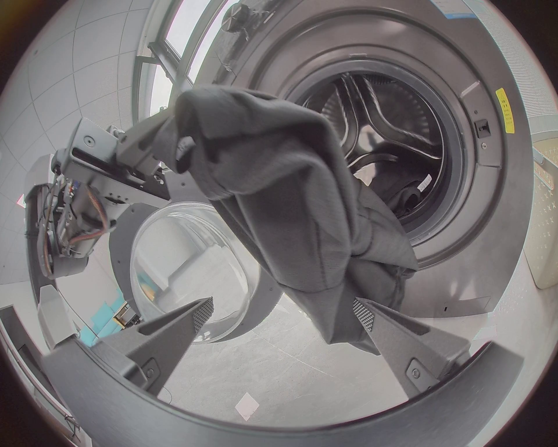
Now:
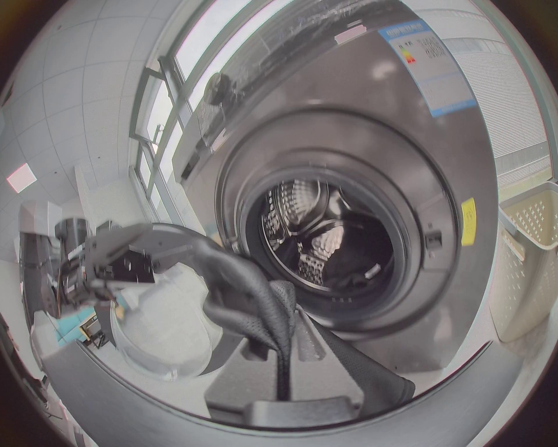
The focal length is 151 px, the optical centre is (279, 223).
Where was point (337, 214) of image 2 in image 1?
[368, 150]
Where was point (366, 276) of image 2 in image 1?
[419, 189]
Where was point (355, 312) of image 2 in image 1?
[412, 234]
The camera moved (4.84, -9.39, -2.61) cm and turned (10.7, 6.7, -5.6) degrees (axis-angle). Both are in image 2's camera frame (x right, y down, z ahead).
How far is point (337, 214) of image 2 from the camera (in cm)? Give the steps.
Match in image 1: (368, 150)
Lens distortion: too large to triangulate
Estimated depth: about 48.1 cm
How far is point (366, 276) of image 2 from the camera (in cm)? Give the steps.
Match in image 1: (419, 189)
Lens distortion: too large to triangulate
Estimated depth: about 24.9 cm
